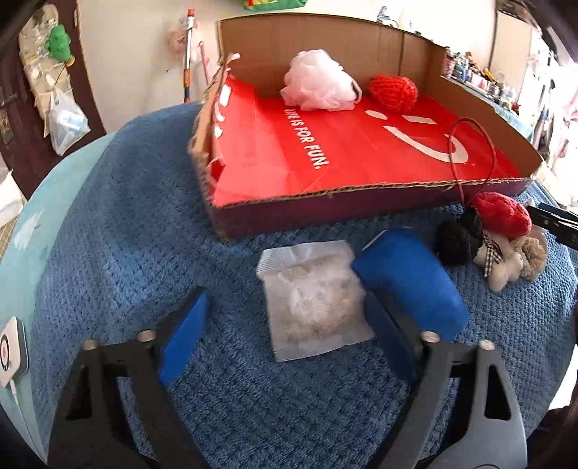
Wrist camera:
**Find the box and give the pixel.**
(x=361, y=213)

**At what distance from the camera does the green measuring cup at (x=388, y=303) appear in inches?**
Green measuring cup not found.

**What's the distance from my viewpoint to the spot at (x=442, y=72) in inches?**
~9in.

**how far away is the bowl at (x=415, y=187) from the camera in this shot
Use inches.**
No bowl in this image.

